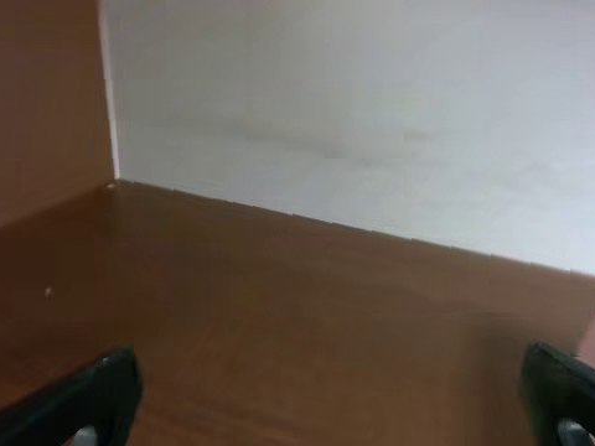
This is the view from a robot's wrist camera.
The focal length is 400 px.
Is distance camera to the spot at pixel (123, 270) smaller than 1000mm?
Yes.

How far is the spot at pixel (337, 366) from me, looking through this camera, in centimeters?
38.4cm.

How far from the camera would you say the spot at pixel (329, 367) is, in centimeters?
38.2cm.

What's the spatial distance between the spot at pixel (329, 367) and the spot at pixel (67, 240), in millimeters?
395mm.

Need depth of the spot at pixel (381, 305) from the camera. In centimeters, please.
47.5cm.

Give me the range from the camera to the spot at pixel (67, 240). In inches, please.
22.0in.

